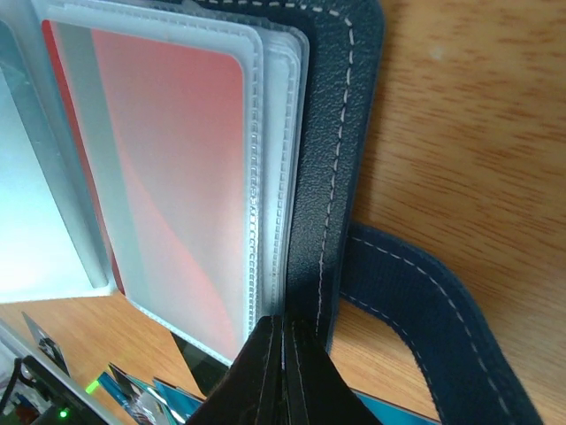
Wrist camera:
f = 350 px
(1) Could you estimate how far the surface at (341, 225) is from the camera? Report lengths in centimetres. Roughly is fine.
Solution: 7 cm or so.
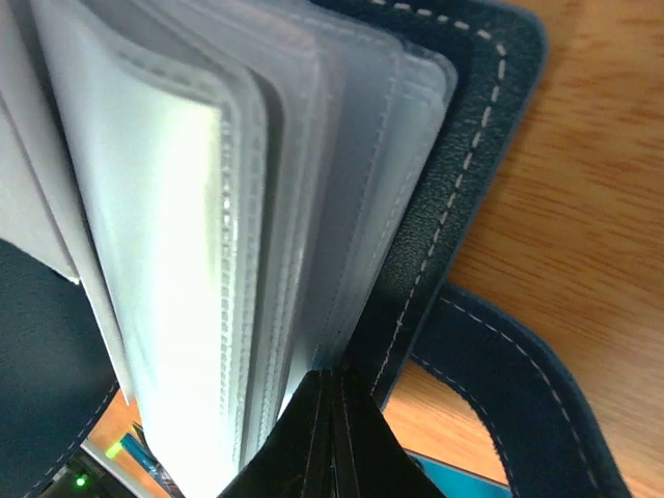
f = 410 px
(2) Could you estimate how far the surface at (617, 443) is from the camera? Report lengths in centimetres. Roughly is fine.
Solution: 7 cm or so.
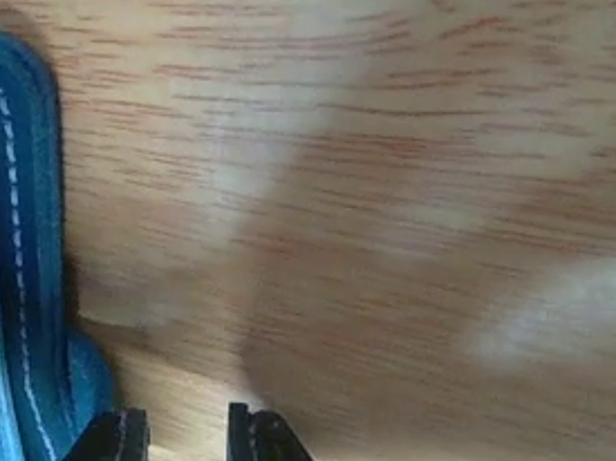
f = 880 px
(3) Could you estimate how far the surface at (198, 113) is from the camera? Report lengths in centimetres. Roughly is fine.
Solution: 8 cm or so.
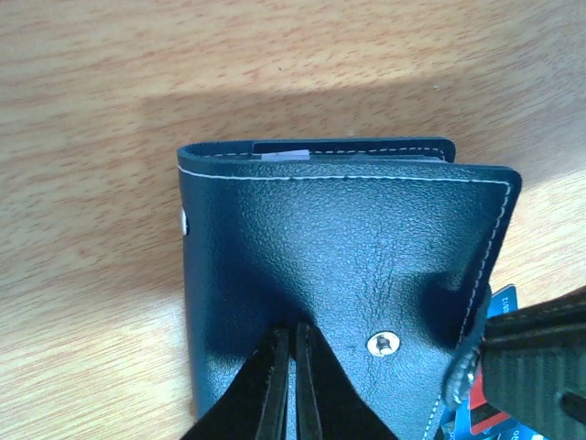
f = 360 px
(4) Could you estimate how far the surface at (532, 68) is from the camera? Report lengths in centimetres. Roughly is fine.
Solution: 10 cm or so.
